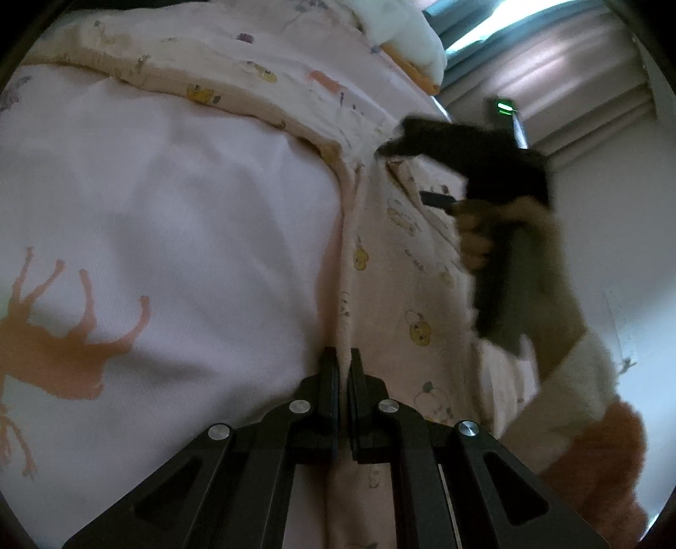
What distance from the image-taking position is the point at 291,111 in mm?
183

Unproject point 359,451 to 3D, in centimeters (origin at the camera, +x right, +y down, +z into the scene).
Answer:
(0.6, 4.8, 6.6)

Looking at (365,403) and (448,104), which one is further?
(448,104)

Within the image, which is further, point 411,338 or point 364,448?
point 411,338

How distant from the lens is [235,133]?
0.15 metres

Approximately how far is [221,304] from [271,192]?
8.1 centimetres

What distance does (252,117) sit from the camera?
0.17 m

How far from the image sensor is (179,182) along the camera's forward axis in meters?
0.11

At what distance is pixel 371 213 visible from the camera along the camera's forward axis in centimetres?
21.2

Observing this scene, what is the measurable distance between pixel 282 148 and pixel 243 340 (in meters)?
0.15

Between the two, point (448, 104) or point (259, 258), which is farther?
point (448, 104)

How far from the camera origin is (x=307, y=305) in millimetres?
140

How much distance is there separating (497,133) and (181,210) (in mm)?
207

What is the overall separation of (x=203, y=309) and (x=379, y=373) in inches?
4.10

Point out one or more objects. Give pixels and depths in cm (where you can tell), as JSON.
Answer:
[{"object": "curtain", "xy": [562, 63]}, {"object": "bed cover", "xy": [148, 220], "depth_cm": 9.4}]

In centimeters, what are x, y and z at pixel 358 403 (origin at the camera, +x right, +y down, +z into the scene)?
(0.6, 4.0, 8.4)

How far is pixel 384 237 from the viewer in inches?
8.30

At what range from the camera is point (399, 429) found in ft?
0.23
